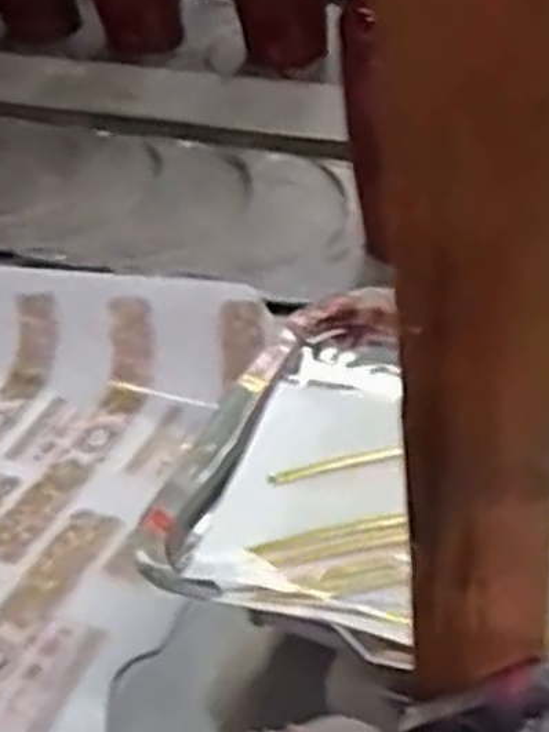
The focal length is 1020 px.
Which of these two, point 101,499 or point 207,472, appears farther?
point 101,499

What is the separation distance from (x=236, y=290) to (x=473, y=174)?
383 mm

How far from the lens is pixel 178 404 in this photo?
0.587 m

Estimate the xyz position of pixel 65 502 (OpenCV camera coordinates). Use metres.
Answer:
(-0.106, 0.069, 0.541)

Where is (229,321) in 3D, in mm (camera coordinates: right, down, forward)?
(-24, -25, 573)

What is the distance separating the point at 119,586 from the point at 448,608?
0.796 ft

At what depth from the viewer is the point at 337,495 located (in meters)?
0.447

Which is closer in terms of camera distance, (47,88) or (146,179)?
(146,179)

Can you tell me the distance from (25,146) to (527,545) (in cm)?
66.8

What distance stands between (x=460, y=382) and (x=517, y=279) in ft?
0.106

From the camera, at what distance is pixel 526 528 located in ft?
0.829

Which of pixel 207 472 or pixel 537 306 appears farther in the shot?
pixel 207 472

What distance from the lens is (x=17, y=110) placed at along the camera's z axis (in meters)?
0.871

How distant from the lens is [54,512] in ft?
1.754

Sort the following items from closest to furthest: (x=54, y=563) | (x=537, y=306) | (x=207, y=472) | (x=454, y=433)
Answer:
1. (x=537, y=306)
2. (x=454, y=433)
3. (x=207, y=472)
4. (x=54, y=563)

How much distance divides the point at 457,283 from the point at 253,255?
45.5cm

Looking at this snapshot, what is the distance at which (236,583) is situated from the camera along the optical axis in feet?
1.308

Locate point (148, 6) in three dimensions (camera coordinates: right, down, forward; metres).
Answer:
(-0.118, -0.339, 0.960)

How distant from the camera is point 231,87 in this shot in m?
0.871

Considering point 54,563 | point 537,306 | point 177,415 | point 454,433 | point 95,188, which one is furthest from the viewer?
point 95,188

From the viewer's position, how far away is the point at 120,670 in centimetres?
45.5

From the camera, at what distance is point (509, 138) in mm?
189

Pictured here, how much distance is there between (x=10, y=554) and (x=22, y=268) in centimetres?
20.8
